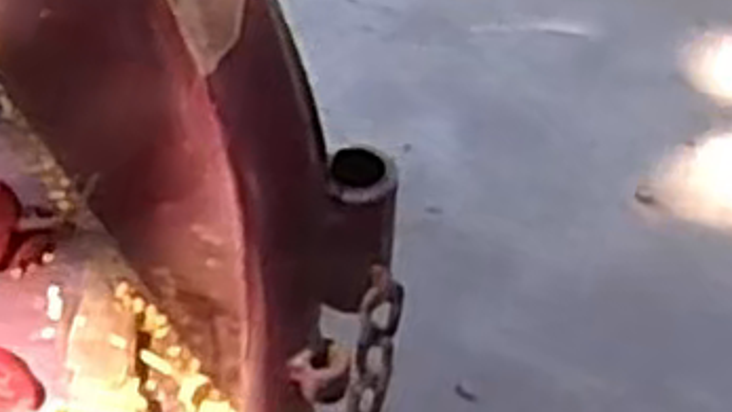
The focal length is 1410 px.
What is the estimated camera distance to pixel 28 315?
483 millimetres

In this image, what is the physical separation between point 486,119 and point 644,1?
0.199 meters

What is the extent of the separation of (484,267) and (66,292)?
25.53 inches

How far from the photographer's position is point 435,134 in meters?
1.146

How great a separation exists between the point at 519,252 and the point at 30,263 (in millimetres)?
621

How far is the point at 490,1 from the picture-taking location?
118.5cm

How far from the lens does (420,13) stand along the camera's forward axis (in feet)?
3.859

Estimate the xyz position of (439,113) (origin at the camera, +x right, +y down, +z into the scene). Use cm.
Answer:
(6.0, -7.5, 114.3)

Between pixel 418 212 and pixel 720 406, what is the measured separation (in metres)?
0.307

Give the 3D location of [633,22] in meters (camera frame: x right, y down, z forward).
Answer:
(0.223, -0.153, 1.183)

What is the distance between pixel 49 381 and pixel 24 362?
0.011m

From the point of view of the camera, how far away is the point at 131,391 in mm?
457

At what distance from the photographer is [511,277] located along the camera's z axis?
1076 mm

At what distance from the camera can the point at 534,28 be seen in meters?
1.167

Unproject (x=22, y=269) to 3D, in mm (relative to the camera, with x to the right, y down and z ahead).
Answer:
(-120, 22, 492)

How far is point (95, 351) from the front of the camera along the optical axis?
473 millimetres

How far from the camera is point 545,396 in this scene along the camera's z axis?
3.213 ft

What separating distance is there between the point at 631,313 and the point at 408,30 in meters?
0.324
